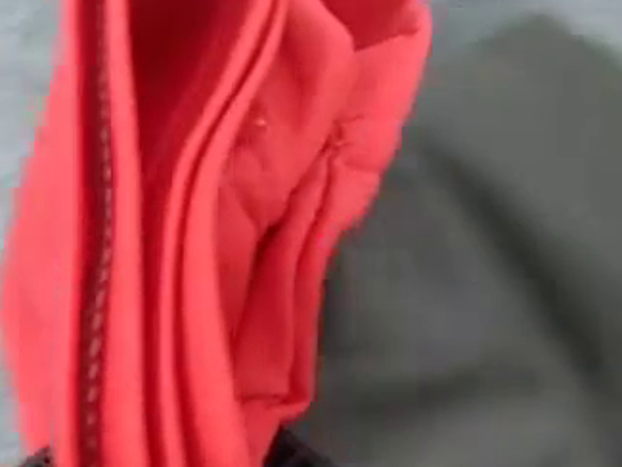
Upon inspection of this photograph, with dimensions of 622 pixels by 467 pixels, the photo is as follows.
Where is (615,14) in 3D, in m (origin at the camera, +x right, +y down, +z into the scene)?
(0.084, -0.061, 0.260)

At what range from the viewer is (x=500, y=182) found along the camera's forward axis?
0.237 m

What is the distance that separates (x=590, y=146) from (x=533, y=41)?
0.112ft

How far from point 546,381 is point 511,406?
0.036ft

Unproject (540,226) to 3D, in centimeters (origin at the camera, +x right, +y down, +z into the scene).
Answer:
(5.9, -0.1, 23.4)

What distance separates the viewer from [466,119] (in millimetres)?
243

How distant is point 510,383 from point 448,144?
65mm

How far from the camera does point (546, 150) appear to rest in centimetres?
24.0

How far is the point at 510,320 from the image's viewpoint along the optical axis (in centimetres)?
23.3

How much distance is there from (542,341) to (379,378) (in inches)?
1.68

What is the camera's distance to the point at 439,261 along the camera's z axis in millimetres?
237

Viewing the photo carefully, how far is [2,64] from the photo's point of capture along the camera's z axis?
275mm

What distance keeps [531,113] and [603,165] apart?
0.023 m

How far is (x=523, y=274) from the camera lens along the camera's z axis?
0.770ft

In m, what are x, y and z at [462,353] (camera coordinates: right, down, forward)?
(0.040, 0.032, 0.232)

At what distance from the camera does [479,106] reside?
9.64 inches

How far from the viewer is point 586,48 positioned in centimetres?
24.8
